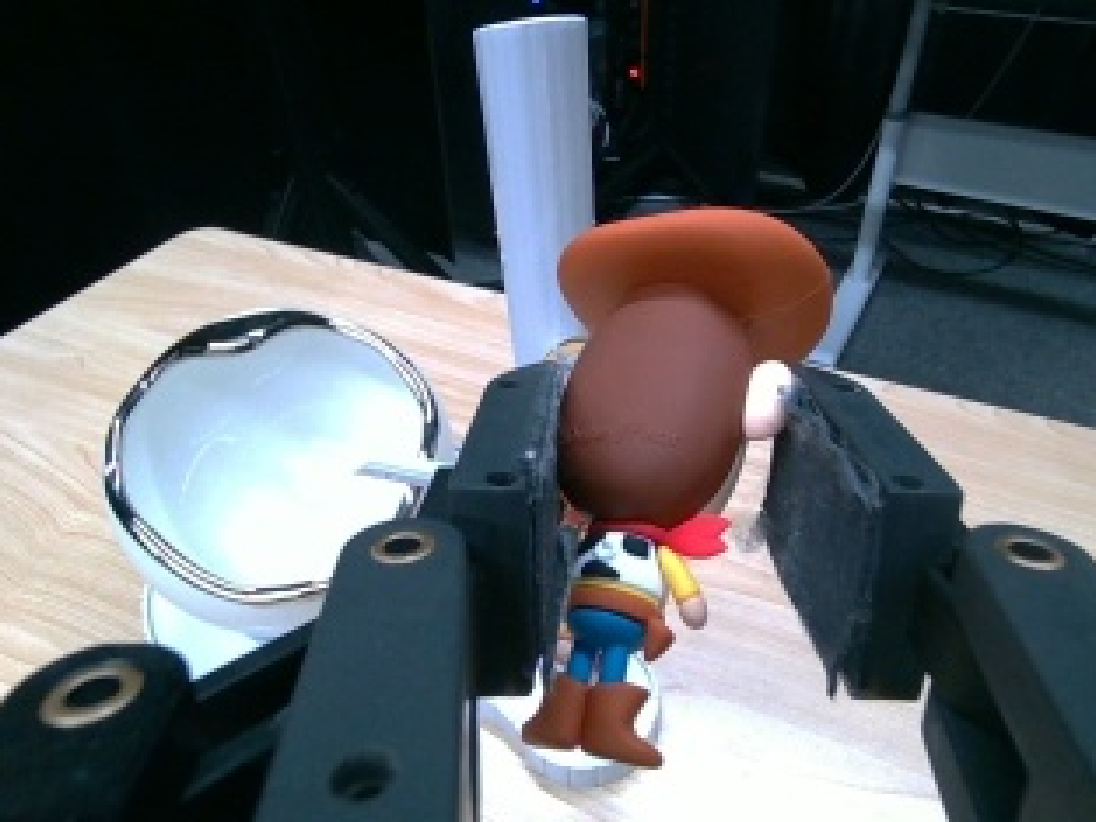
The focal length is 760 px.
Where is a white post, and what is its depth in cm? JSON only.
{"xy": [537, 169], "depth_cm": 12.8}
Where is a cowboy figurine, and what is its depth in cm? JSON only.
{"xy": [660, 438], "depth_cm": 9.5}
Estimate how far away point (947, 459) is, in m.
0.41
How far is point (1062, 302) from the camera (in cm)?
161.4
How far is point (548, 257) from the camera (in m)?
0.13
